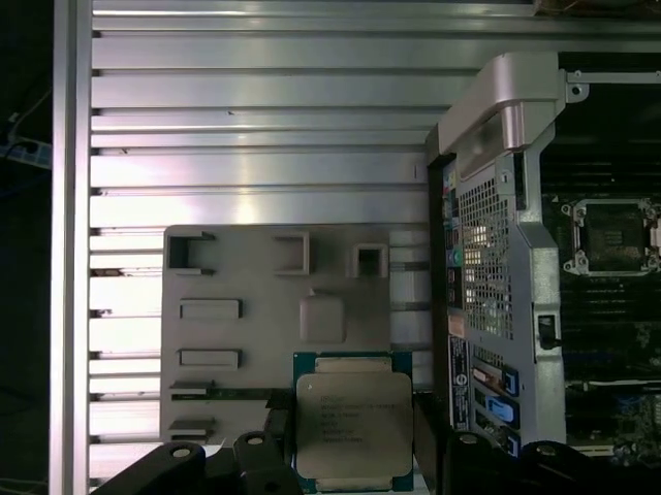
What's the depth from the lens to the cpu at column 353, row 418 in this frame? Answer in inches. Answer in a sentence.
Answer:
Looking through the camera, the cpu at column 353, row 418 is about 5.7 in away.
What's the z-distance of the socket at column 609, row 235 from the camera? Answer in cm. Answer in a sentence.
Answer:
The camera is separated from the socket at column 609, row 235 by 39.2 cm.
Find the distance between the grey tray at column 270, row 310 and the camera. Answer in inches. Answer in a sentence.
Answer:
The distance between the lens and the grey tray at column 270, row 310 is 15.4 in.
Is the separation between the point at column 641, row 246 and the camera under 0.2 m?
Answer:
no
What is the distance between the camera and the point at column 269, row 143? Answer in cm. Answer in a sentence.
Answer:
The camera sees the point at column 269, row 143 at a depth of 40.5 cm.
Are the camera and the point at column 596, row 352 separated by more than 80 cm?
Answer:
no
